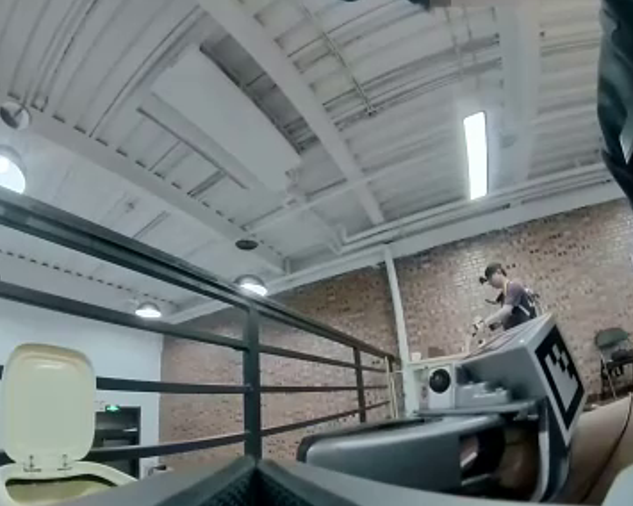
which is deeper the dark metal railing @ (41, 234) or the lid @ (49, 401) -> dark metal railing
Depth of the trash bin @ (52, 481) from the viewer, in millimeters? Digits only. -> 245
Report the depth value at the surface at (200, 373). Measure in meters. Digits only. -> 5.493
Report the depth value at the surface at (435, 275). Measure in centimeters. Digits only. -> 438.3
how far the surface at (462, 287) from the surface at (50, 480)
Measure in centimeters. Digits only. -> 481.5
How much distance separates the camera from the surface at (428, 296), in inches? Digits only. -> 168.4
